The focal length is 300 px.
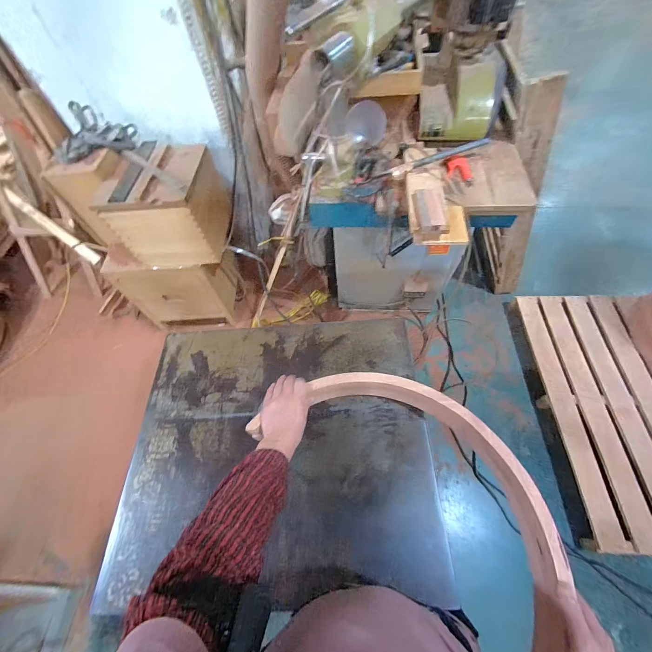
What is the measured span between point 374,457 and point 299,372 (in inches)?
9.97

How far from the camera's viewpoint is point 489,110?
0.948m

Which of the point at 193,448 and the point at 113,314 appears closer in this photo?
the point at 193,448

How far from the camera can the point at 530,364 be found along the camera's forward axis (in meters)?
1.485

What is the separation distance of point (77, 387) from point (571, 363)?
2453 mm

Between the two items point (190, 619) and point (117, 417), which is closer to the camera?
point (190, 619)

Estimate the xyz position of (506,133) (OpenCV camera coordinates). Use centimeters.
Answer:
(63.5, -67.7, 104.7)

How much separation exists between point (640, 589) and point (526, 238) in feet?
4.694

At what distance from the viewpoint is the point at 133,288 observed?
139.3 centimetres

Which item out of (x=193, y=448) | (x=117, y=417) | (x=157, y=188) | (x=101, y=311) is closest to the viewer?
(x=193, y=448)

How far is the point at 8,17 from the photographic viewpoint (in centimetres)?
100.6

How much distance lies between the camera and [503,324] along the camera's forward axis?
5.660 feet

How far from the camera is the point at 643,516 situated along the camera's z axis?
1120 mm

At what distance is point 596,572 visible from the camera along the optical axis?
1.132 m

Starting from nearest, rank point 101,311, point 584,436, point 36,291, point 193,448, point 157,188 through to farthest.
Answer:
point 193,448 → point 157,188 → point 584,436 → point 101,311 → point 36,291

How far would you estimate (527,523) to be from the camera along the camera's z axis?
496 mm

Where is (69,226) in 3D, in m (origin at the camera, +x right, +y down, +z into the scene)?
(-1.503, -0.584, 1.744)

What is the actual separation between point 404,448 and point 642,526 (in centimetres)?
125.2

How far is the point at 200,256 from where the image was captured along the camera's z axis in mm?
1470

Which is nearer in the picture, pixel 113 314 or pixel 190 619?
pixel 190 619

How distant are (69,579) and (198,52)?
6.821ft

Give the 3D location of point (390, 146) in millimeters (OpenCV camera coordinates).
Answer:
(220, -608, 1012)

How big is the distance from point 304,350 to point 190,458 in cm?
34.3
